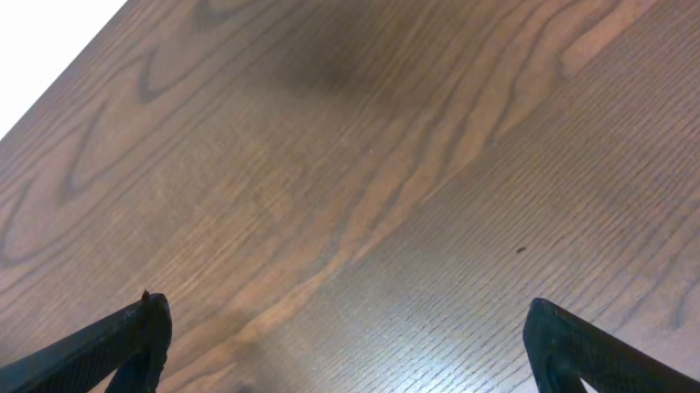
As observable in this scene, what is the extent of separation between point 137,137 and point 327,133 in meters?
0.196

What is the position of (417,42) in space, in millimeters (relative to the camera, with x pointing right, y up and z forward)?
(56, 128, 296)

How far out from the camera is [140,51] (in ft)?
1.159

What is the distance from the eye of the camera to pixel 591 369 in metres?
0.071

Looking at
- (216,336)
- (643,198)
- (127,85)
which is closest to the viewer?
(643,198)

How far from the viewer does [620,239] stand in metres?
0.259

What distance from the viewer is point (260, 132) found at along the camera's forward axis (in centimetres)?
32.2

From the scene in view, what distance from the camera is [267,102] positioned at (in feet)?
1.056

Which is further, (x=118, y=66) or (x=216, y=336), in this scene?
(x=118, y=66)

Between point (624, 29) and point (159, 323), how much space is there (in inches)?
13.55

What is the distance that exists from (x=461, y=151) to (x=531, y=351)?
0.210 m

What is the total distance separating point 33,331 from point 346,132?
0.382 metres

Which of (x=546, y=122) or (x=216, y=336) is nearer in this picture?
(x=546, y=122)

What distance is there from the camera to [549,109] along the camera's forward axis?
27.2cm

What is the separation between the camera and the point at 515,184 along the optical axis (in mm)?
275

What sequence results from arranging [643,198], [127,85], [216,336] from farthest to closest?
1. [127,85]
2. [216,336]
3. [643,198]

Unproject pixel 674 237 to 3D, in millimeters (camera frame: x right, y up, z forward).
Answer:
(229, -29, 252)

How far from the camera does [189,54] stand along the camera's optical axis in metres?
0.341

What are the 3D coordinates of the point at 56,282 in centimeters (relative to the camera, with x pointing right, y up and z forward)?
(-30.1, -8.8, 36.1)

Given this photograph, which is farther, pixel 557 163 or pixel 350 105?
pixel 350 105

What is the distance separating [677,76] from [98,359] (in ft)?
1.179

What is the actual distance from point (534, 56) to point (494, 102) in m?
0.046

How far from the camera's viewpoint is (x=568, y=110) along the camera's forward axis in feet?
0.884
